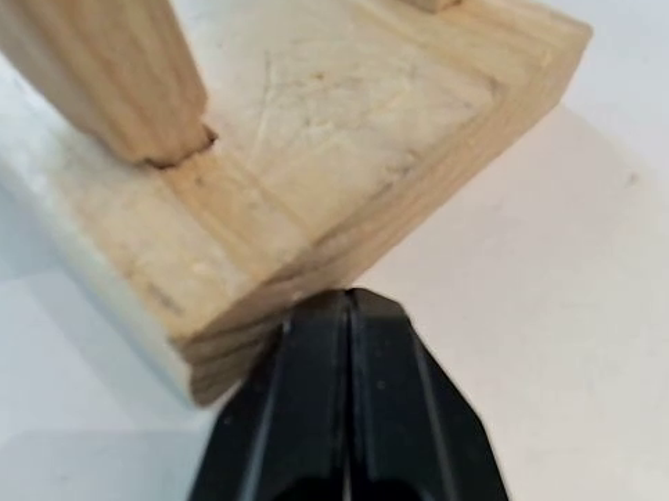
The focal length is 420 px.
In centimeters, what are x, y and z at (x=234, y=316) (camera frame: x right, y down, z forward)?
(-1.7, 1.1, 7.1)

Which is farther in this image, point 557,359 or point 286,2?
point 286,2

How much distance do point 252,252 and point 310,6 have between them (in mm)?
85

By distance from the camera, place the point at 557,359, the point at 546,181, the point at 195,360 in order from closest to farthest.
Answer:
the point at 195,360 < the point at 557,359 < the point at 546,181

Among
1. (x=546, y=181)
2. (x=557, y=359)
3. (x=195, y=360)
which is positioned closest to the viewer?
(x=195, y=360)

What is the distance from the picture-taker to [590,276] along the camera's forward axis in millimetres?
107

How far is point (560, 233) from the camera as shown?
11.3 cm

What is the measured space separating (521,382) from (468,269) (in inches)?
1.14

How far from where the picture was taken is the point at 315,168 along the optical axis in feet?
0.281

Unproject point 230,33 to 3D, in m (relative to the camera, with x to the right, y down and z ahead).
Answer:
(-0.026, -0.055, 0.113)

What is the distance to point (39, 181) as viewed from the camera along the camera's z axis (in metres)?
0.080

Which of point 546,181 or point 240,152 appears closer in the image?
point 240,152

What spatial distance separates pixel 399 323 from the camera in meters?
0.074

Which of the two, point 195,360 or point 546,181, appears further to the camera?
point 546,181

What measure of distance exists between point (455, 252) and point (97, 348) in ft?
0.277

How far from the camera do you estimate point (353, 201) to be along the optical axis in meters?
0.081

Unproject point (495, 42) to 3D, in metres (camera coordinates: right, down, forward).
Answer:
(0.044, -0.056, 0.120)

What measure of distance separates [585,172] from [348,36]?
0.078m

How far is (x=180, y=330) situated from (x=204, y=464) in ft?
0.068

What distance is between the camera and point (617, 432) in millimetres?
86

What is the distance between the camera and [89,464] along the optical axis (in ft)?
0.247

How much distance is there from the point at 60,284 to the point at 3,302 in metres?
0.012

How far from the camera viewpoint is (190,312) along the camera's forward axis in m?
0.068
